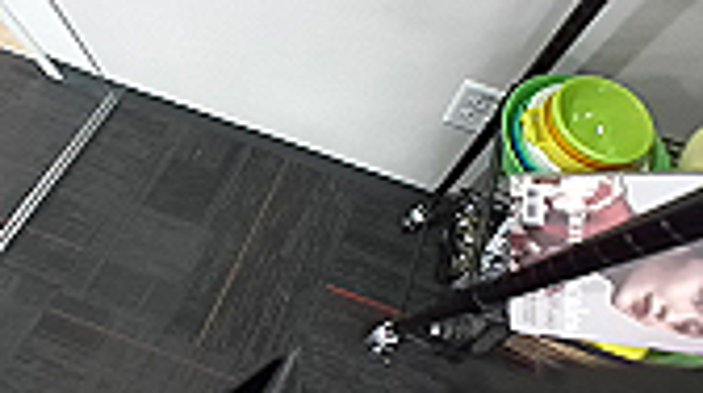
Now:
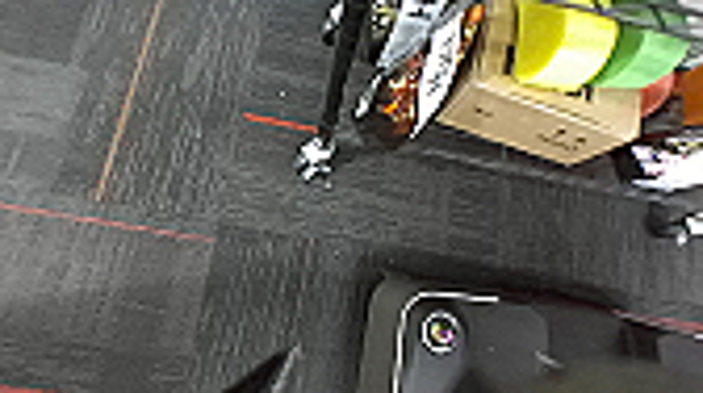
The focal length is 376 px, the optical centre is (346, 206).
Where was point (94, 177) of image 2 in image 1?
[198, 324]
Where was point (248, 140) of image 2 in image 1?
[327, 308]
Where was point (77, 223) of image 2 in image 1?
[177, 364]
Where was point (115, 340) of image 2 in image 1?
out of view
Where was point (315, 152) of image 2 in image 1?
[384, 338]
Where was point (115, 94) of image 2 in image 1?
[229, 253]
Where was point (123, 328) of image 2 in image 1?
out of view
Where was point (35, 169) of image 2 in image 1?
[157, 310]
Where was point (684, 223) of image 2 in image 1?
out of view
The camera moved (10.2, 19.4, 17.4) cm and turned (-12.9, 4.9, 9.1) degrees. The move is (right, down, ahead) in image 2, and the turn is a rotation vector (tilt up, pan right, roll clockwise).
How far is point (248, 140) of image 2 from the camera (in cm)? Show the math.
In image 1: (327, 308)
Lens distortion: small
Corrected for the turn = (327, 308) rotated by (12.9, -4.9, -9.1) degrees = (305, 226)
Shift in y = 226 − 140 = 86 px
Pixels from centre = 226 − 206 = 20 px
Depth = (focal length × move down − pixels from centre × move ahead) / shift = (376 × 19.4 − 20 × 17.4) / 86 = (7294.4 − 348) / 86 = 6946.4 / 86 = 80.8 cm
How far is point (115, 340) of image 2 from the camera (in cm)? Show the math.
In image 1: out of view, so can't triangulate
Estimated depth ≈ 68.7 cm
